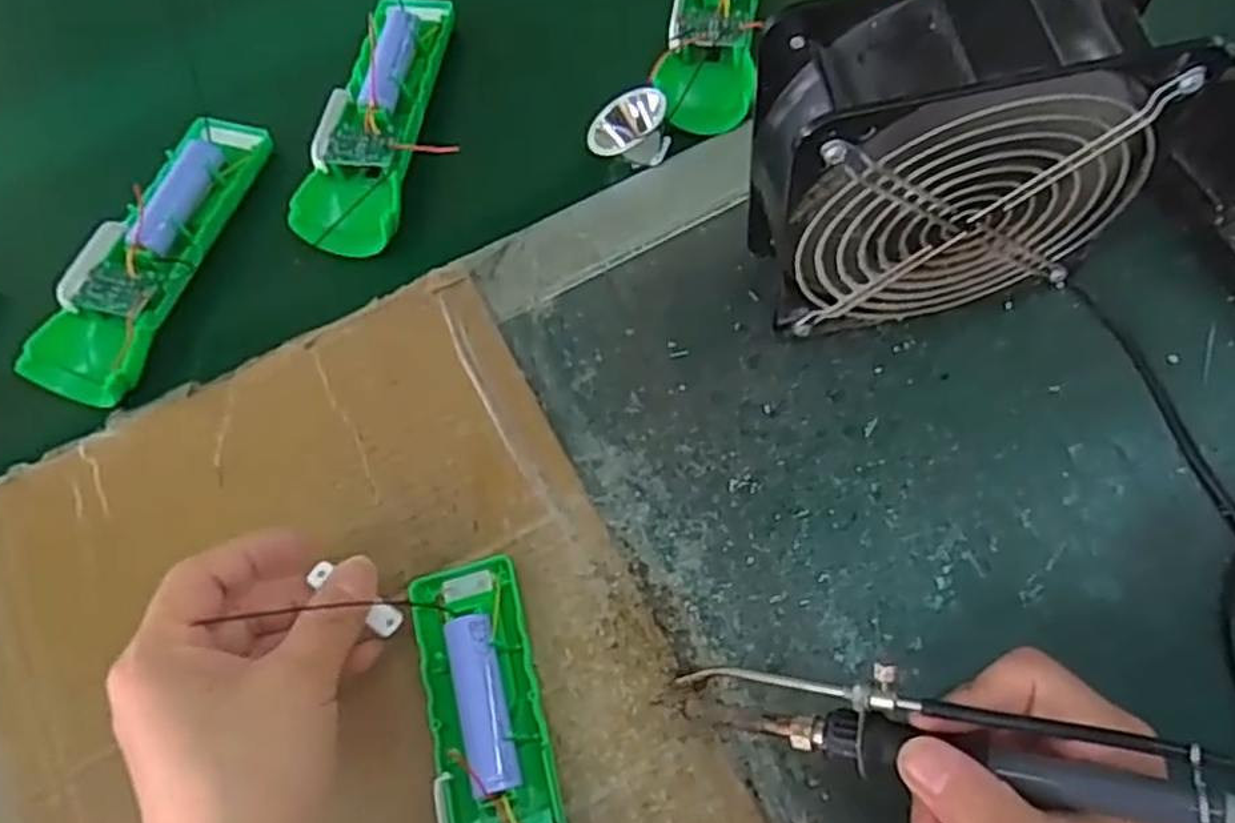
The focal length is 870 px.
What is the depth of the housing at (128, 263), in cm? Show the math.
Opposite edges: (222, 119), (59, 397)
True size ≈ 15.7 cm
Size in the image = sqrt((222 - 59)^2 + (397 - 119)^2) = 322 px
Depth = focal length * true size / size in the image = 870 * 15.7 / 322 = 42.4 cm
